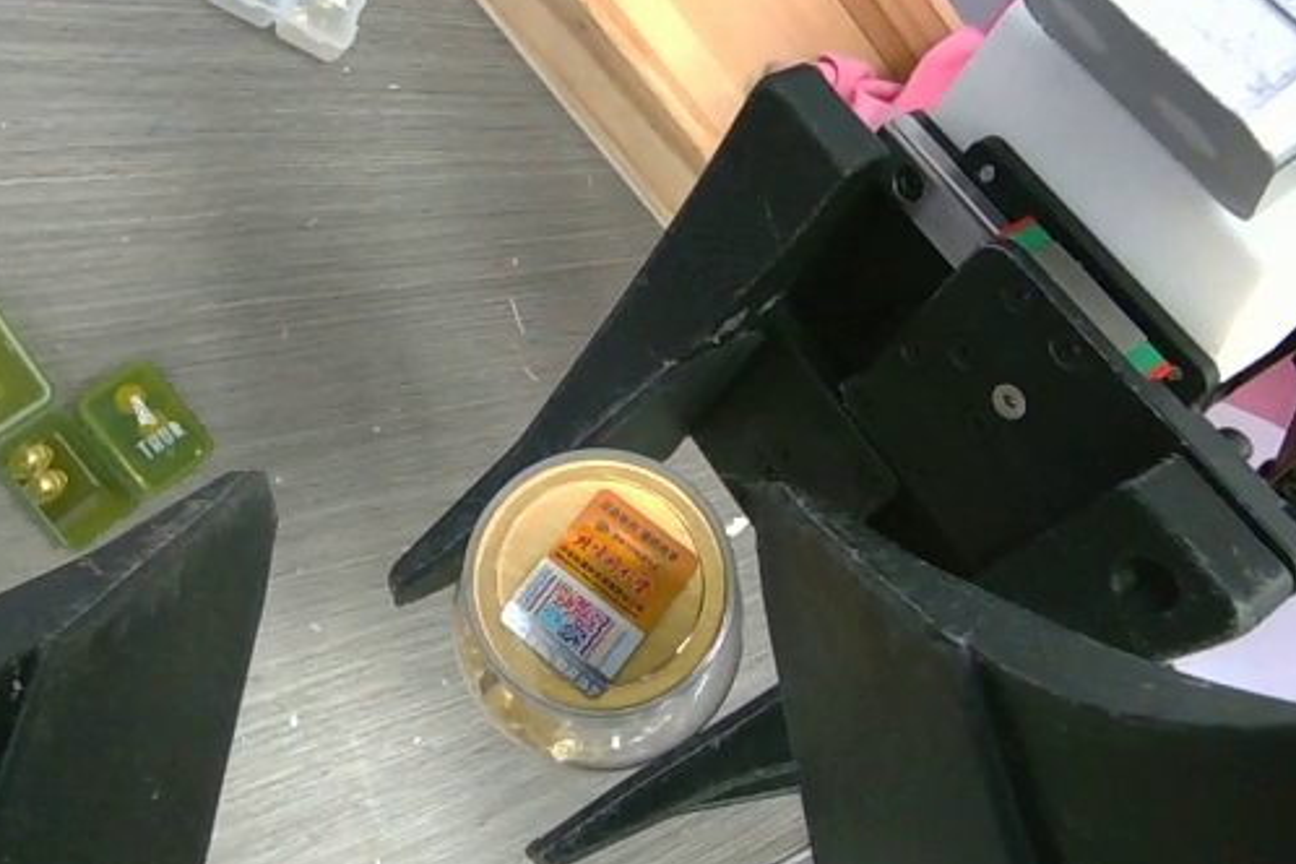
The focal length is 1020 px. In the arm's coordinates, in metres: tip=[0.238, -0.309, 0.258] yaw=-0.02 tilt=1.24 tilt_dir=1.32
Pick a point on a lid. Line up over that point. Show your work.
Lid: pixel (540, 506)
Going straight down, the gripper lands at: (502, 504)
Offset right in the picture ≈ 0.006 m
Offset up in the picture ≈ 0.000 m
Picture right, in the arm's axes = (cos(yaw), sin(yaw)) = (cos(-0.02), sin(-0.02)) = (1.000, -0.020)
Picture up, in the arm's axes = (-sin(yaw), cos(yaw)) = (0.020, 1.000)
Move = offset right × picture right + offset up × picture up = 0.006 × (1.000, -0.020) + 0.000 × (0.020, 1.000) = (0.006, 0.000) m
Target = tip + move = (0.238, -0.309) + (0.006, 0.000) = (0.244, -0.309) m
Length of the move = √(0.006² + 0.000²) = 0.006 m
Lined up already (within 0.02 m)? 0.006 < 0.02, so yes
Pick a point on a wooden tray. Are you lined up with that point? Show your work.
Wooden tray: pixel (690, 45)
Going straight down, the gripper lands at: (502, 504)
Offset right in the picture ≈ 0.244 m
Offset up in the picture ≈ 0.298 m
Picture right, in the arm's axes = (cos(yaw), sin(yaw)) = (cos(-0.02), sin(-0.02)) = (1.000, -0.020)
Picture up, in the arm's axes = (-sin(yaw), cos(yaw)) = (0.020, 1.000)
Move = offset right × picture right + offset up × picture up = 0.244 × (1.000, -0.020) + 0.298 × (0.020, 1.000) = (0.250, 0.293) m
Target = tip + move = (0.238, -0.309) + (0.250, 0.293) = (0.488, -0.016) m
Length of the move = √(0.250² + 0.293²) = 0.385 m
Lined up (within 0.02 m)? 0.385 ≥ 0.02, so no
